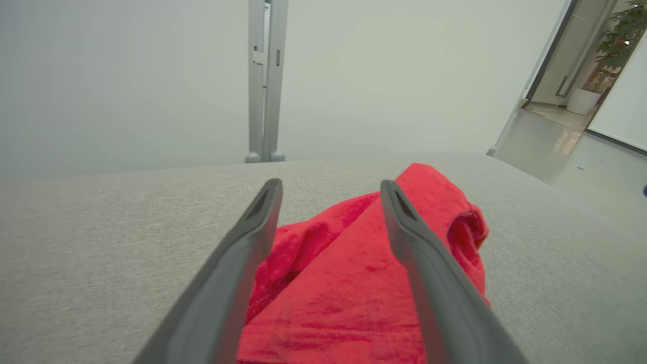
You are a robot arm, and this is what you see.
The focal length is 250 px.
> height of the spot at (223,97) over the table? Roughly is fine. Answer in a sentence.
It's 22 mm up.
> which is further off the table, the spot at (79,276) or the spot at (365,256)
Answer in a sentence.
It's the spot at (365,256).
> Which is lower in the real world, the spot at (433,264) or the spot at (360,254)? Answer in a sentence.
The spot at (360,254) is lower.
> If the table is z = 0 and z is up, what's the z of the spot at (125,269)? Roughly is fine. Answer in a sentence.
It's 0 mm up.
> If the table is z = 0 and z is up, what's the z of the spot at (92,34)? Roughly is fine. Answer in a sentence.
Its height is 126 mm.
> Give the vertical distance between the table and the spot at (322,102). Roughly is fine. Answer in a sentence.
It's 23 mm up.
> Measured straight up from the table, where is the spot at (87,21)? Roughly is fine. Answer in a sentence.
It's 146 mm up.
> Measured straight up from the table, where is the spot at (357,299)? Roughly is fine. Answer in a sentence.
It's 56 mm up.
